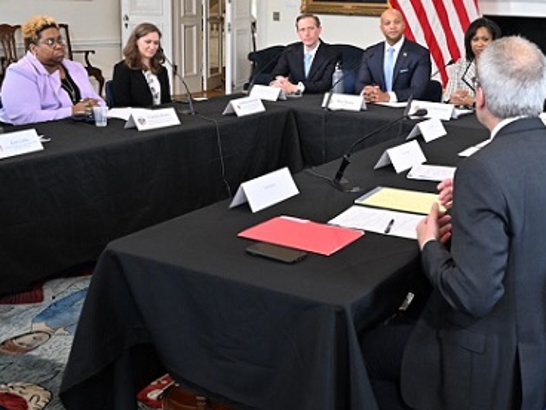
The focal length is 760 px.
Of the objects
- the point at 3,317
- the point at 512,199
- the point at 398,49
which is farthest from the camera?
the point at 398,49

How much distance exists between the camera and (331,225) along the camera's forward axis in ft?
6.75

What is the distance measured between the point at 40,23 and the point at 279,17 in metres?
5.11

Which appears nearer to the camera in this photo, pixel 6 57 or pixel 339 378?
pixel 339 378

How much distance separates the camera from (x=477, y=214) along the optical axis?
1.44 metres

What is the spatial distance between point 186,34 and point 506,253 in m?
8.46

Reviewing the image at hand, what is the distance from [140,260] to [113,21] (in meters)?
7.80

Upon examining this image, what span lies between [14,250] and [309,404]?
1.76 metres

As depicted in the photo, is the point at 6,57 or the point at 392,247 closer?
the point at 392,247

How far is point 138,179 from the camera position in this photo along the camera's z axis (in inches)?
136

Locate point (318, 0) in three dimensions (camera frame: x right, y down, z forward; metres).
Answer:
(0.50, -2.26, 8.29)

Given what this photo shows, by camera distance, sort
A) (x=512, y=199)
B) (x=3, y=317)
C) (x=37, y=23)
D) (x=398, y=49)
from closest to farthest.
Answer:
(x=512, y=199)
(x=3, y=317)
(x=37, y=23)
(x=398, y=49)

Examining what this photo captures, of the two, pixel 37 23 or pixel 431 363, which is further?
pixel 37 23

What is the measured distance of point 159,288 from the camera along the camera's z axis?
5.83 feet

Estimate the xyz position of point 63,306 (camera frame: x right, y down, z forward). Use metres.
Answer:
(-0.86, 0.42, 3.18)

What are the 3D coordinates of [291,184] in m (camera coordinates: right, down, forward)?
(0.06, -0.06, 2.35)

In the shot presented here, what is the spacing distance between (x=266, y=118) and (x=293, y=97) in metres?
0.63

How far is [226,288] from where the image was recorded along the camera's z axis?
1672 mm

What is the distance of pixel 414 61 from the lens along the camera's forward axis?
4.87 metres

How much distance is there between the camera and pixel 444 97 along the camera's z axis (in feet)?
22.2

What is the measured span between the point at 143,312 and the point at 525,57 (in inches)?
41.0

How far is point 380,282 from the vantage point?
167 centimetres

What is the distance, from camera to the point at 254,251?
5.90ft
